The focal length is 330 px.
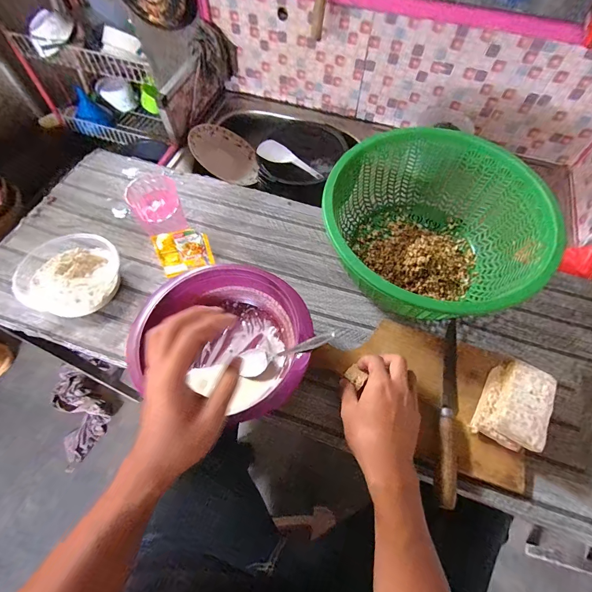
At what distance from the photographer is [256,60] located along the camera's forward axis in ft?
2.618

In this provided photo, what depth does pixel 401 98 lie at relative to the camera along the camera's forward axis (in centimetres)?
82.5

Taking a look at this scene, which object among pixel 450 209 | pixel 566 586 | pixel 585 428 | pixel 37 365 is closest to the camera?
pixel 585 428

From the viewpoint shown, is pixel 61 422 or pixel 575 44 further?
pixel 61 422

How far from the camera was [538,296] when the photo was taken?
0.556 meters

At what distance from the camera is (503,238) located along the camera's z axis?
0.541 meters

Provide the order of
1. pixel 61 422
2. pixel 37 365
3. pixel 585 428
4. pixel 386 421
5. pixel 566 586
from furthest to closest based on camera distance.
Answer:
1. pixel 37 365
2. pixel 61 422
3. pixel 566 586
4. pixel 585 428
5. pixel 386 421

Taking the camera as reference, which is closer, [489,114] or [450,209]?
[450,209]

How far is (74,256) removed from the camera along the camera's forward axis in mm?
545

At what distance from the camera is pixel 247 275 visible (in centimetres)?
46.4

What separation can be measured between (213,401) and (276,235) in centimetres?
37.9

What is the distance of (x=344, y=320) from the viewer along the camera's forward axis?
53.3 cm

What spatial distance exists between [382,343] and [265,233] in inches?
11.65

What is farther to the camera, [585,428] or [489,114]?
[489,114]

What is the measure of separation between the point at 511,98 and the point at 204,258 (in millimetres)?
778

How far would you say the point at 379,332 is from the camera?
492mm

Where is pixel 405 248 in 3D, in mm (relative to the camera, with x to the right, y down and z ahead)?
(185, -80, 551)

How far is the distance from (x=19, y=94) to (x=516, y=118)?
77.55 inches

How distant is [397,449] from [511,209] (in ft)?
1.395

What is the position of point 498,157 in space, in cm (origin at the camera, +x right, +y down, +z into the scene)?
(32.2, -21.9, 51.8)

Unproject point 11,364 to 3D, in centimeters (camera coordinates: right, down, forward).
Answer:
(-107.0, 25.9, 122.6)

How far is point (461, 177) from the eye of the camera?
572 mm

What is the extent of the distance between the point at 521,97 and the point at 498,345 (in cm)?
60.3
